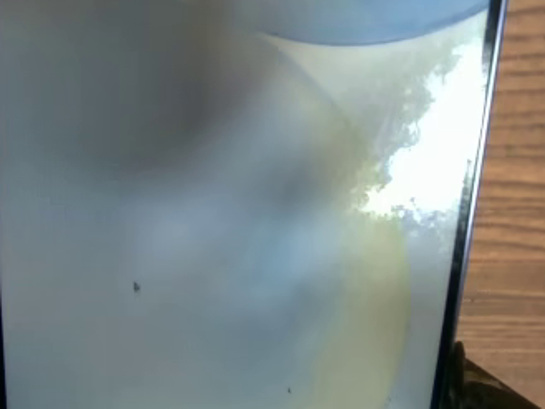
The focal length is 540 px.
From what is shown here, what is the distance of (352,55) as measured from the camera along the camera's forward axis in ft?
0.242

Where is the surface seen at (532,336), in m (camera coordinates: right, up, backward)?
(0.134, -0.069, -0.292)

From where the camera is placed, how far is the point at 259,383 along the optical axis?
0.087 m

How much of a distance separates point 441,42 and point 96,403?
0.076 meters

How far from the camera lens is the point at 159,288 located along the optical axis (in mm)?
82

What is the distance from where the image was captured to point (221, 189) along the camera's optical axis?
78 millimetres

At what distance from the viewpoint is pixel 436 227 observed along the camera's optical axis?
8.2 centimetres

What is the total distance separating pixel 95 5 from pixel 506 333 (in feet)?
0.910

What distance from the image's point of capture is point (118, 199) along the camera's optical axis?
7.8cm

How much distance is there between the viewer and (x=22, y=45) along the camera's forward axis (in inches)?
2.79

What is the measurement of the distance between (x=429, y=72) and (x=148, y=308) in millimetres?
54

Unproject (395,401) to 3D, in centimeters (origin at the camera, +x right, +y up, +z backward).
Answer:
(2.0, -3.2, -8.9)

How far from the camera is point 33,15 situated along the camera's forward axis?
7.0 centimetres

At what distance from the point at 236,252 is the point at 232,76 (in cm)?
2.6

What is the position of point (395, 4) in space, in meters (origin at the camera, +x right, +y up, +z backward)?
(0.016, 0.027, -0.072)

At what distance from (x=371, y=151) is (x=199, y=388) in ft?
0.151

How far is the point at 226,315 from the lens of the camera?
0.274ft

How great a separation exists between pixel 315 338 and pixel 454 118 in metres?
0.039
